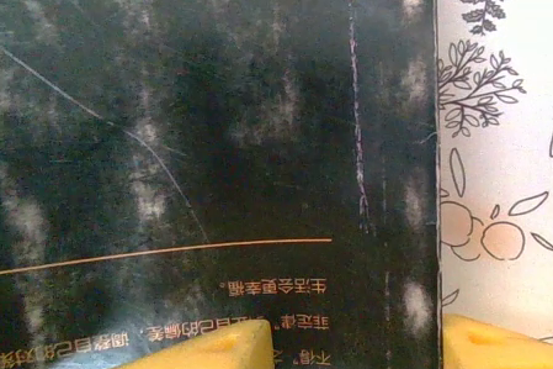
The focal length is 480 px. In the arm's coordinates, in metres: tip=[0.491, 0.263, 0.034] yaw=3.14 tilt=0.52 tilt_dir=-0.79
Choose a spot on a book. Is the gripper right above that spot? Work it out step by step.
Book: pixel (190, 130)
Spot straight below the gripper: (349, 338)
Error right in the image ≈ -0.027 m
Error up in the image ≈ 0.041 m
Image right, in the arm's axes = (cos(yaw), sin(yaw)) = (cos(3.14), sin(3.14)) = (-1.000, 0.002)
Image up, in the arm's axes = (-sin(yaw), cos(yaw)) = (-0.002, -1.000)
Move = error right × image right + error up × image up = -0.027 × (-1.000, 0.002) + 0.041 × (-0.002, -1.000) = (0.027, -0.041) m
New position = tip + move = (0.491, 0.263) + (0.027, -0.041) = (0.518, 0.222) m
Length of the move = √(0.027² + (-0.041)²) = 0.049 m
Lined up (within 0.02 m)? 0.049 ≥ 0.02, so no
